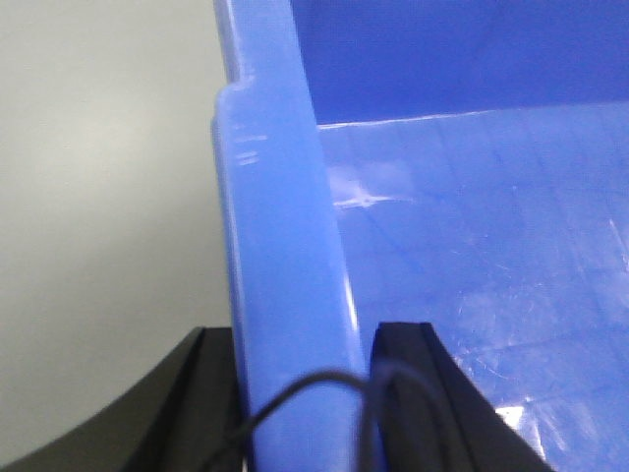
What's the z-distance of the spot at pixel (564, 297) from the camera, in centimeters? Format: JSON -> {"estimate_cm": 28.9}
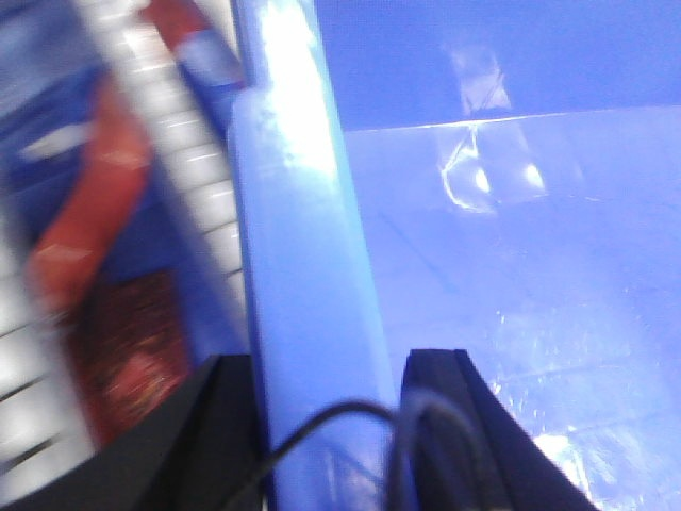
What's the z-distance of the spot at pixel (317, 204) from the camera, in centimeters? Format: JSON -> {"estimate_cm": 10.8}
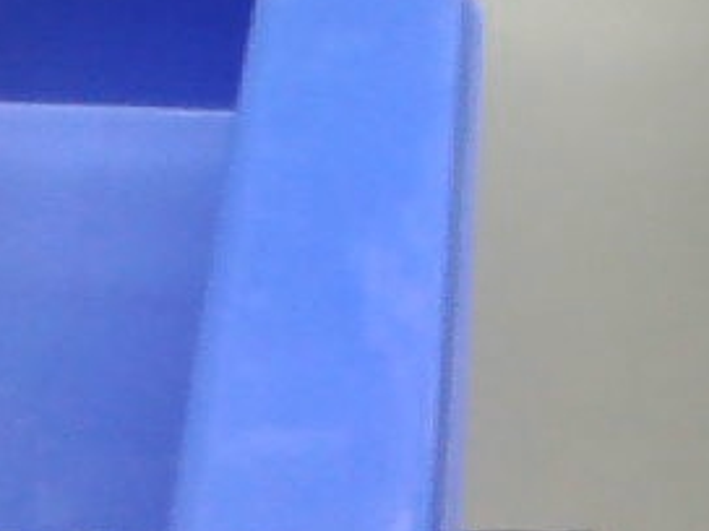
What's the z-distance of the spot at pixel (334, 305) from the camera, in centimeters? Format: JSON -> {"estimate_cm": 11.2}
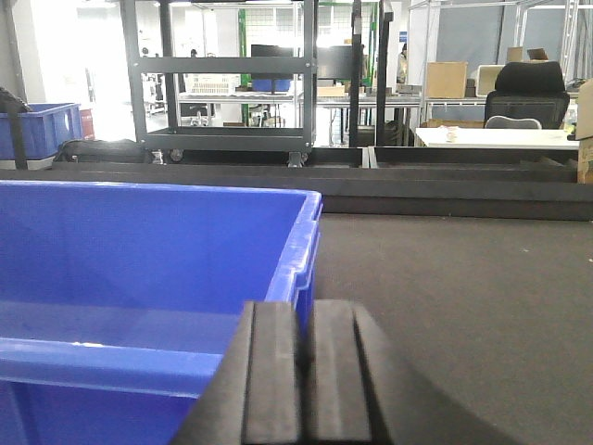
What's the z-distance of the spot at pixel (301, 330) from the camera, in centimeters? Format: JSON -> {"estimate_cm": 9.7}
